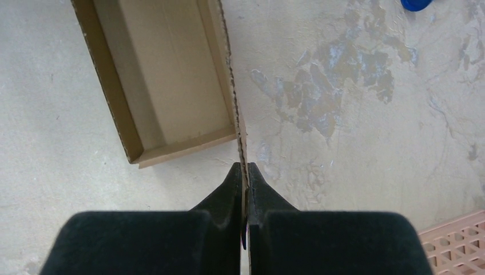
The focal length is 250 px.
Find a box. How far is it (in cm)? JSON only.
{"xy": [155, 39], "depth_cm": 23.4}
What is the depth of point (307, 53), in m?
0.264
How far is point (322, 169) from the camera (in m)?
0.286
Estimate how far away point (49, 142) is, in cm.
22.9
